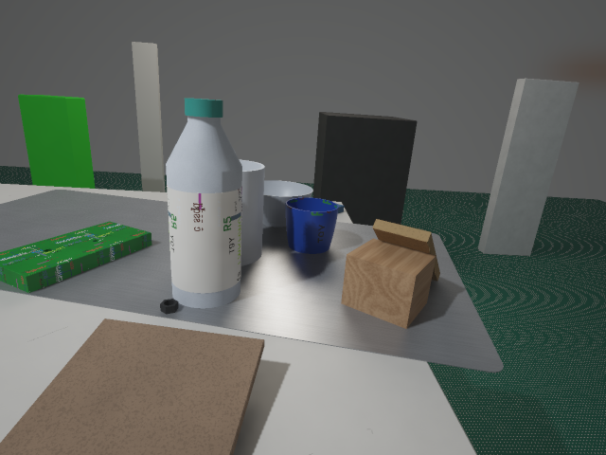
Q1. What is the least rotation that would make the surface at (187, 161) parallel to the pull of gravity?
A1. 28 deg

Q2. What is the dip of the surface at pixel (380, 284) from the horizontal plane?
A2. 90 deg

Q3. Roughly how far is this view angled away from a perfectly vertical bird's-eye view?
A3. 71 deg

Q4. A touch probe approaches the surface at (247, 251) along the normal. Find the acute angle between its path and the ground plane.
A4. 0 deg

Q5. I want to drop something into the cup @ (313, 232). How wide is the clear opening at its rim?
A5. 6.3 centimetres

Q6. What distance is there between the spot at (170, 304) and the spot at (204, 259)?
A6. 5.4 centimetres

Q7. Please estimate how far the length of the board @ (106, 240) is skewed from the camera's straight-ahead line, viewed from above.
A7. 24 deg

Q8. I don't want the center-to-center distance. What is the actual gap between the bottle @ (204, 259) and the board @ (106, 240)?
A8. 9.6 centimetres

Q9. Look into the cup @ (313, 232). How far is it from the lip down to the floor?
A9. 5.3 centimetres

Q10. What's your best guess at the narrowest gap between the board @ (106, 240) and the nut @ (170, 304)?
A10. 11.5 centimetres

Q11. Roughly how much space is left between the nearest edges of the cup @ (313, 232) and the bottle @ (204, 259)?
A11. 10.2 centimetres

